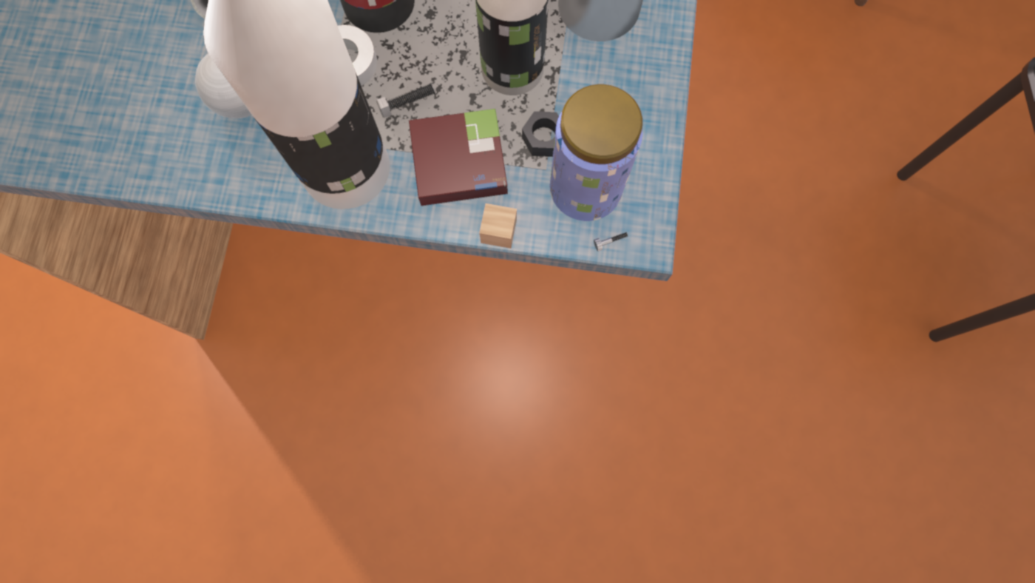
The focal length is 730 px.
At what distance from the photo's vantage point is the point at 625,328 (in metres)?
1.606

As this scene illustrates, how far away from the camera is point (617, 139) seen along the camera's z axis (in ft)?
1.891

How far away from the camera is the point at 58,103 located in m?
0.741

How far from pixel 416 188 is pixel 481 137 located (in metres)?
0.081

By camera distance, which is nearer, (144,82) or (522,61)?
(522,61)

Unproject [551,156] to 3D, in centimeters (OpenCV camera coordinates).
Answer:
(3.4, -13.4, 72.5)

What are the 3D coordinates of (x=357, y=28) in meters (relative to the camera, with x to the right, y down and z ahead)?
(-0.162, -0.267, 0.741)

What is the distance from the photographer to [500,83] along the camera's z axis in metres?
0.726

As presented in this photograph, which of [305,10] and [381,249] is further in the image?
[381,249]

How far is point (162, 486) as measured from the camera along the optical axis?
1.520 metres

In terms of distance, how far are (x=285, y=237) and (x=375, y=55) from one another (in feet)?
3.254

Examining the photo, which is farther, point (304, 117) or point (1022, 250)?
point (1022, 250)

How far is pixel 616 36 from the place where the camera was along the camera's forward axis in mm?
756

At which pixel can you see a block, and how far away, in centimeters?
(498, 226), 67.8 centimeters

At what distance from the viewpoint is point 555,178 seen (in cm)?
66.0

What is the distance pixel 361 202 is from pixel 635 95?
0.974 ft

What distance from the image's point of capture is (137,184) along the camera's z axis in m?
0.719

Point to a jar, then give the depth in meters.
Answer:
(594, 151), 0.574 meters

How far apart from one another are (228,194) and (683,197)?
46.43 inches
